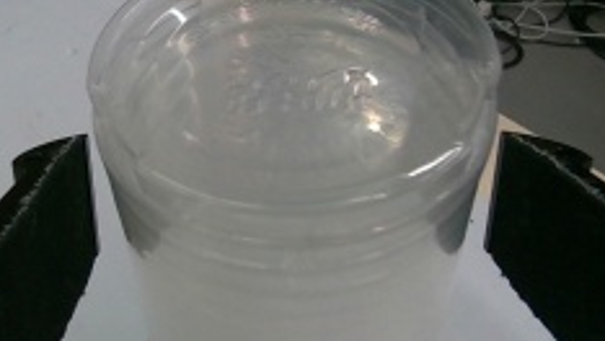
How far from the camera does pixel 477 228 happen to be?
0.890ft

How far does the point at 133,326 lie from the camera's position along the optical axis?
23.5cm

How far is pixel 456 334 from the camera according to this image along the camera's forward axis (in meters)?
0.24

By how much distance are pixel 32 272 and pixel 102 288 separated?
0.604 feet

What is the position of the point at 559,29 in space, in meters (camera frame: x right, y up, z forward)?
(0.603, 0.336, 1.398)

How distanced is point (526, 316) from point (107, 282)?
0.18m

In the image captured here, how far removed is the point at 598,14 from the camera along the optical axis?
1430 mm

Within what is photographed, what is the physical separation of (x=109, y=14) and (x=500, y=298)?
0.30 m

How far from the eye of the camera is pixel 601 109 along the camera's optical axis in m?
1.26

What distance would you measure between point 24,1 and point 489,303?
36.0 centimetres

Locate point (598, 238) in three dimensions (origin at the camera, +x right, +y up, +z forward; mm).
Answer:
(39, -9, 81)

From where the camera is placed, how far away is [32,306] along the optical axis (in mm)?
73

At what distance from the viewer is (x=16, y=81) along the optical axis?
0.33 m

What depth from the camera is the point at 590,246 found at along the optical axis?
0.269 feet
